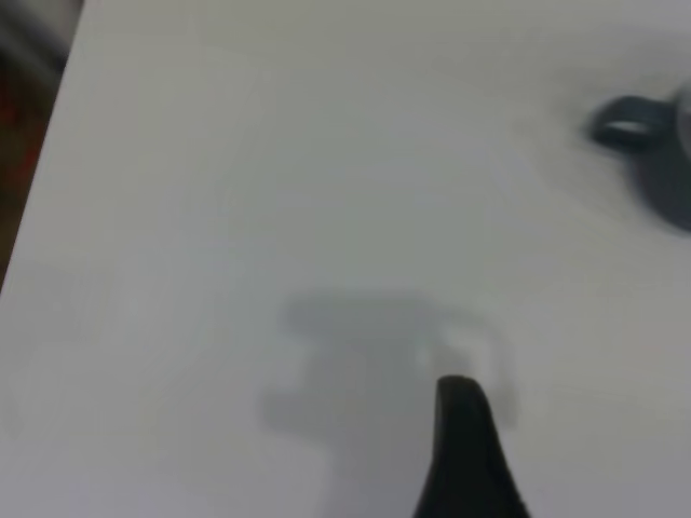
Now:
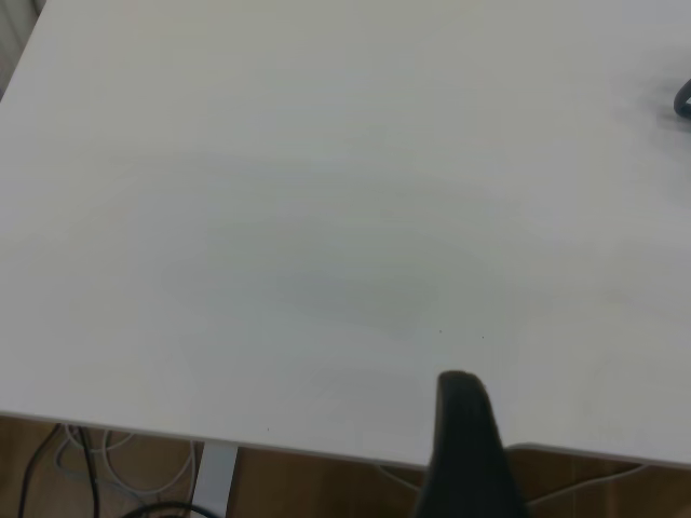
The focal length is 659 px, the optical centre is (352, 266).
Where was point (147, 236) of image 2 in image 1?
[204, 346]
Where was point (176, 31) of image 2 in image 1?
[245, 57]
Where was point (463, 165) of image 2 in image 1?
[587, 283]
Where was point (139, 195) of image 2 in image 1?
[197, 292]
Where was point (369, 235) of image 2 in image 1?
[454, 371]
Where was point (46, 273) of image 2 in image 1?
[101, 381]
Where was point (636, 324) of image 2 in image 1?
out of view
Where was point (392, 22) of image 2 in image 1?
[523, 49]
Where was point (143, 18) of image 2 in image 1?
[205, 35]
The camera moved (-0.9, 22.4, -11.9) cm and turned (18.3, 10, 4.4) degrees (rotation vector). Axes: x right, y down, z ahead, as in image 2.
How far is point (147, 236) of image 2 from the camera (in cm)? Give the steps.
Match in image 1: (204, 346)
Lens distortion: small
Corrected for the turn = (204, 346) rotated by (-18.3, -10, -4.4) degrees = (70, 608)
Shift in y = 608 − 236 = 372 px
Pixels from centre = 608 − 266 = 342 px
Depth = (focal length × move down − pixels from centre × move ahead) ÷ shift = (659 × 22.4 − 342 × (-11.9)) ÷ 372 = (14761.6 − (-4069.8)) ÷ 372 = 18831.4 ÷ 372 = 50.6 cm
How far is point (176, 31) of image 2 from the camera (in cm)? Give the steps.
Match in image 1: (245, 57)
Lens distortion: small
Corrected for the turn = (245, 57) rotated by (-18.3, -10, -4.4) degrees = (121, 283)
Shift in y = 283 − 31 = 252 px
Pixels from centre = 283 − 266 = 17 px
Depth = (focal length × move down − pixels from centre × move ahead) ÷ shift = (659 × 22.4 − 17 × (-11.9)) ÷ 252 = (14761.6 − (-202.3)) ÷ 252 = 14963.9 ÷ 252 = 59.4 cm
